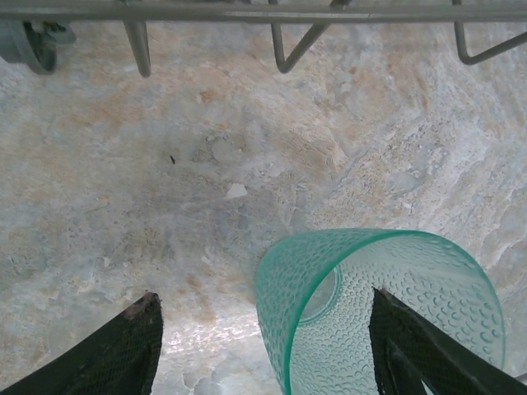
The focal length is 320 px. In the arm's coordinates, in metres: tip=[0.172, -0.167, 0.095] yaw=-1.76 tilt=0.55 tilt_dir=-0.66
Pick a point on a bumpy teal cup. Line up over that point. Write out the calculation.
Bumpy teal cup: pixel (317, 277)
Going straight down, the gripper lands at: (224, 258)
Error right in the image ≈ 0.014 m
Error up in the image ≈ 0.010 m (measured parallel to the ground, though from here the point appears below the landing spot)
Image right, in the arm's axes = (cos(yaw), sin(yaw)) = (cos(-1.76), sin(-1.76)) = (-0.188, -0.982)
Image up, in the arm's axes = (-sin(yaw), cos(yaw)) = (0.982, -0.188)
Move = error right × image right + error up × image up = 0.014 × (-0.188, -0.982) + 0.010 × (0.982, -0.188) = (0.007, -0.016) m
Goal = tip + move = (0.172, -0.167) + (0.007, -0.016) = (0.179, -0.183) m
Length of the move = √(0.007² + (-0.016)²) = 0.017 m
Lined up already (within 0.02 m)? 0.017 < 0.02, so yes
